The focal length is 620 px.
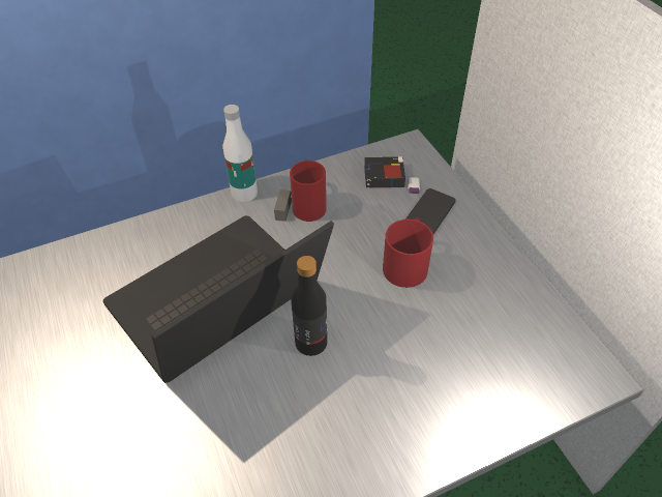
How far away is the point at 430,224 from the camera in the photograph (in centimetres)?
133.8

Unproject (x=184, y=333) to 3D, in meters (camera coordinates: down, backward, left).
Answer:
(0.134, -0.979, 0.229)

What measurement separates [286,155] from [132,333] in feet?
2.699

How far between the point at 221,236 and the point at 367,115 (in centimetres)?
72.9

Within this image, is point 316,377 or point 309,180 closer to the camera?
point 316,377

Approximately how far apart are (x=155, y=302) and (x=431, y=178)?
67.4cm

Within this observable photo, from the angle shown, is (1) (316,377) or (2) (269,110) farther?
(2) (269,110)

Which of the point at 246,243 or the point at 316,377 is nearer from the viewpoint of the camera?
the point at 316,377

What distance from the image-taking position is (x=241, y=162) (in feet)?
4.301

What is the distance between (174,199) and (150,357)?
723 millimetres

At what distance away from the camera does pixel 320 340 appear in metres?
1.109

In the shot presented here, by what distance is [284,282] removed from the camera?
111.8cm

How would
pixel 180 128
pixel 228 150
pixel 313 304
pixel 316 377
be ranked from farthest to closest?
pixel 180 128
pixel 228 150
pixel 316 377
pixel 313 304

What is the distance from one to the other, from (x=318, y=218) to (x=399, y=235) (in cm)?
20.2

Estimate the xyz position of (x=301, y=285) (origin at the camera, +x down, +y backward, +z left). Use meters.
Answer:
(0.059, -1.007, 0.048)

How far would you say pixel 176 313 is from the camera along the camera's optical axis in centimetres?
118.8

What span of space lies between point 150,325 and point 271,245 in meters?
0.291

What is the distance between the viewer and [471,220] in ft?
4.450

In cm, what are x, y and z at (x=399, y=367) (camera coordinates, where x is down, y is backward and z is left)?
(21.3, -112.3, -12.4)

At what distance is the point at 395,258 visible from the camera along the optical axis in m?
1.184

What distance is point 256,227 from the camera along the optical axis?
4.369ft

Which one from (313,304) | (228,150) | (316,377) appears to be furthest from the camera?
(228,150)

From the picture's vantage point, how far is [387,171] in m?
1.416
